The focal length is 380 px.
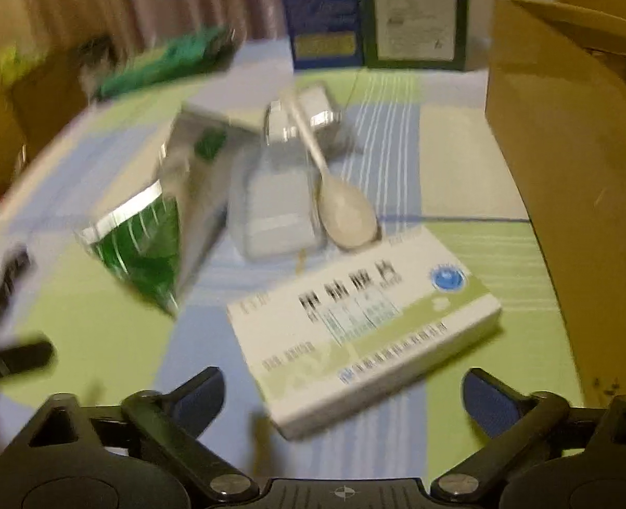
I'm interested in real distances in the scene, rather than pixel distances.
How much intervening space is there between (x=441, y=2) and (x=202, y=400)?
454 millimetres

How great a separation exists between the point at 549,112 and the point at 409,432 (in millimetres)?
190

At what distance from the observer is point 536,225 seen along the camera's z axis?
22.7 centimetres

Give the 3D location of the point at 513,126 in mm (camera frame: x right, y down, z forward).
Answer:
(149, -100, 256)

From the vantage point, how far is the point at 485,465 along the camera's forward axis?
58 mm

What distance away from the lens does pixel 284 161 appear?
0.307m

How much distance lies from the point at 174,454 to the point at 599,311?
0.175m

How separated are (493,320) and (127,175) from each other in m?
0.348

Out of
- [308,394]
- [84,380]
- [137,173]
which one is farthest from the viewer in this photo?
[137,173]

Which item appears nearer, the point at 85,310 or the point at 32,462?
the point at 32,462

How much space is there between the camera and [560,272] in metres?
0.188

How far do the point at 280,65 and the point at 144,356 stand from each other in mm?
431

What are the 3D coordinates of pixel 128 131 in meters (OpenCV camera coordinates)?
(-0.229, -0.153, 0.429)

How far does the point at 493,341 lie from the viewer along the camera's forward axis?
0.605ft

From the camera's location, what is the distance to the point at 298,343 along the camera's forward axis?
0.573 ft

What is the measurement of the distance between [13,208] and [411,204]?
1.459ft

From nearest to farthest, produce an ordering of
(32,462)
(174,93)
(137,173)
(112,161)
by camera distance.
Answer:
(32,462)
(137,173)
(112,161)
(174,93)

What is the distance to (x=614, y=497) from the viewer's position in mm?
39

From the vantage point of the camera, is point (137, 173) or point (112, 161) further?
point (112, 161)

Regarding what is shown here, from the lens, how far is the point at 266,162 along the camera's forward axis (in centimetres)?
31.8

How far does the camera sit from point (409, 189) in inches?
10.89

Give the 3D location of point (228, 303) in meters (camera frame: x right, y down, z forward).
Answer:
(-0.051, 0.029, 0.229)
